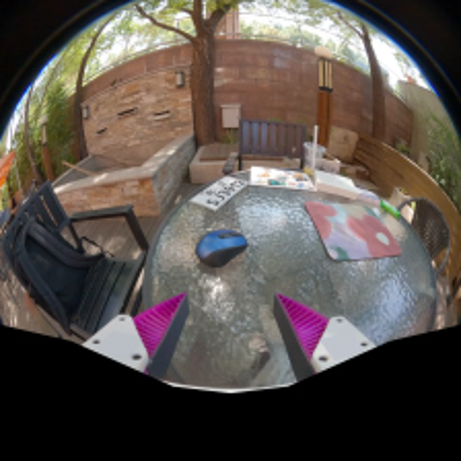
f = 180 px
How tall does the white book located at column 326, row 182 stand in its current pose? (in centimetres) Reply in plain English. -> Its top is 3.2 cm up.
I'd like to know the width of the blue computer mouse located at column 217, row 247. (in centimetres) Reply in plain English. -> Somewhere near 5.2 cm.
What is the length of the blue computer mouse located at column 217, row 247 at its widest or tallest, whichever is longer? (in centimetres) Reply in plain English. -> Looks like 7.6 cm.
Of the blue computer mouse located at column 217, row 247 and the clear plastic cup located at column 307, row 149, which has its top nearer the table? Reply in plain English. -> It's the blue computer mouse.
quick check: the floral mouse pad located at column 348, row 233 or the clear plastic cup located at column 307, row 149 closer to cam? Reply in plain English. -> It's the floral mouse pad.
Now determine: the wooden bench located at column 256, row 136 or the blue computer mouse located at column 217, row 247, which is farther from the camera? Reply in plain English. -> The wooden bench, it's more distant.
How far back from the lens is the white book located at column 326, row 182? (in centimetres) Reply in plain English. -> Depth: 49.9 cm.
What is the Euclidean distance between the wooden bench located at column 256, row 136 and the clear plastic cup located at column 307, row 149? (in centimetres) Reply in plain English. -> Just about 66.3 cm.
